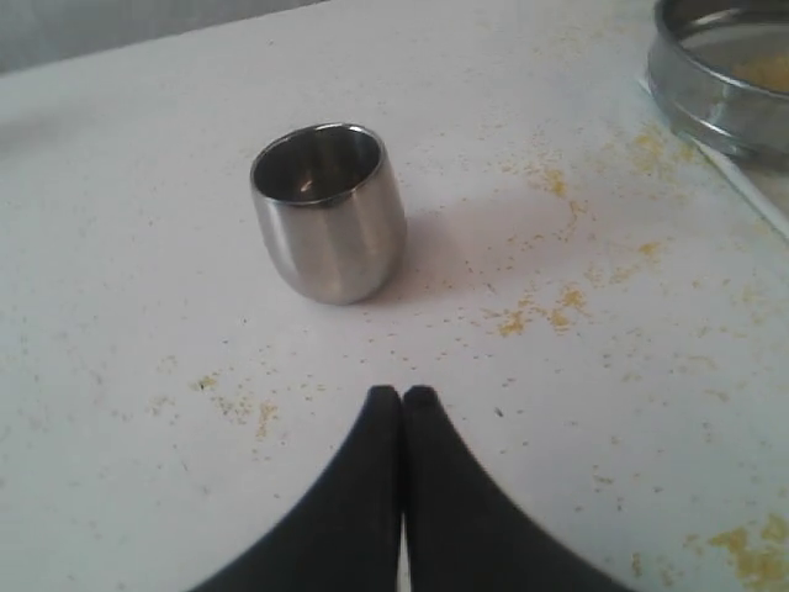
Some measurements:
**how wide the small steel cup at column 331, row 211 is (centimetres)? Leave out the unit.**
7.0

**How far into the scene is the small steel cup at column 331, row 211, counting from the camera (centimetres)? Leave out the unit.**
27.4

